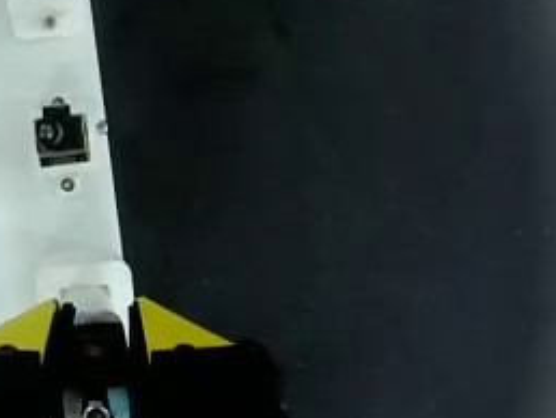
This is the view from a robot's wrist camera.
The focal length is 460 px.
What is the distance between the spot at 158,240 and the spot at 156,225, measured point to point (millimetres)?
Around 6 mm
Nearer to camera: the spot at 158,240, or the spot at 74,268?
The spot at 74,268
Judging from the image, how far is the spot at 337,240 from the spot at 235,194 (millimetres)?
Around 53 mm
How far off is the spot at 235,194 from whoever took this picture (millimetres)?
Around 184 mm
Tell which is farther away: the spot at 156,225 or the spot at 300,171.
The spot at 300,171
